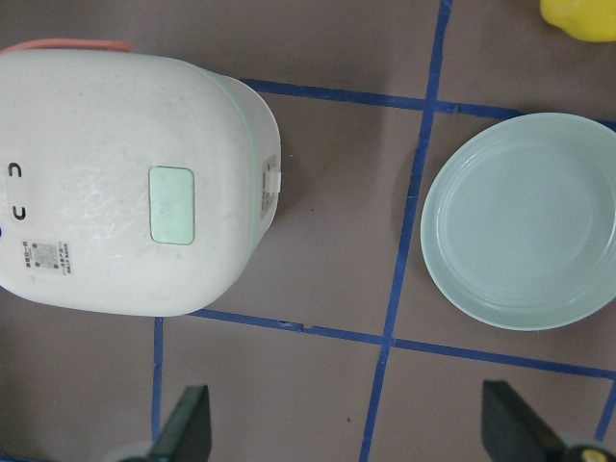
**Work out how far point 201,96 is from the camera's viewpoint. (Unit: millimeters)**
245 mm

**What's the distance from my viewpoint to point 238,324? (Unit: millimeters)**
477 mm

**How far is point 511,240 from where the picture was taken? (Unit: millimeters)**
417 mm

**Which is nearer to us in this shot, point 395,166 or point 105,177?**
point 105,177

